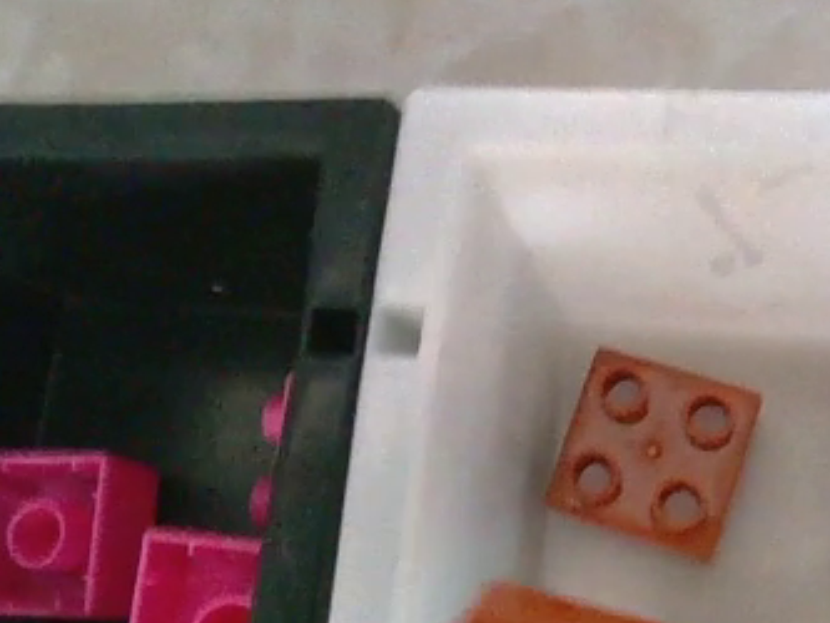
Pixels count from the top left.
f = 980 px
Would the orange lego near x=659, y=432 make it through a 0.07 m-wide passage?
Yes
depth from camera for the white bin near x=766, y=242
Roughly 0.146 m.
Measure the white bin near x=766, y=242 to the black bin near x=105, y=280, straight line.
Around 0.139 m.
